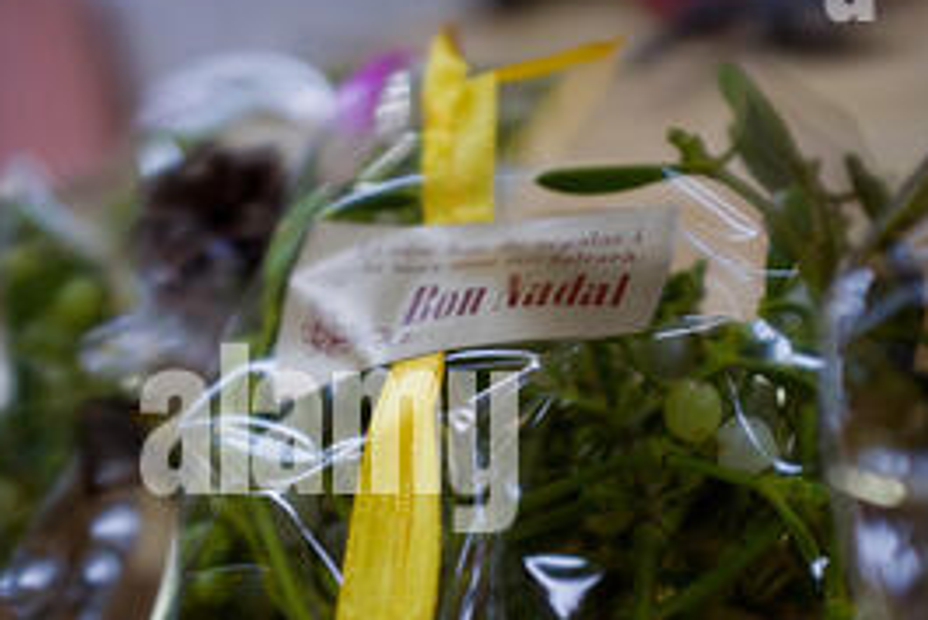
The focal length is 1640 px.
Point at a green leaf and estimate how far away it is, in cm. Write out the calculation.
Pixel: (604, 180)
Edge pixels: (537, 183), (677, 173)
Size in pixels = sqrt((677 - 537)^2 + (183 - 173)^2) = 140 px
Real size: about 2.5 cm
Distance = focal length * real size / size in pixels = 1640 * 2.5 / 140 = 29.3 cm
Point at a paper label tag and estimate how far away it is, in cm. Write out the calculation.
Pixel: (471, 285)
Edge pixels: (285, 313), (670, 257)
Size in pixels = sqrt((670 - 285)^2 + (313 - 257)^2) = 389 px
Real size: about 6.9 cm
Distance = focal length * real size / size in pixels = 1640 * 6.9 / 389 = 29.1 cm
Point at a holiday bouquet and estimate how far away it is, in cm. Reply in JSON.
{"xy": [502, 537], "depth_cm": 27.7}
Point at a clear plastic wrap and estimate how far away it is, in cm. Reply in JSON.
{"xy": [572, 551], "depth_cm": 28.3}
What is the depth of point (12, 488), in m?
0.343
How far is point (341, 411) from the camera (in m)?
0.290
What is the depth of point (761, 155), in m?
0.301
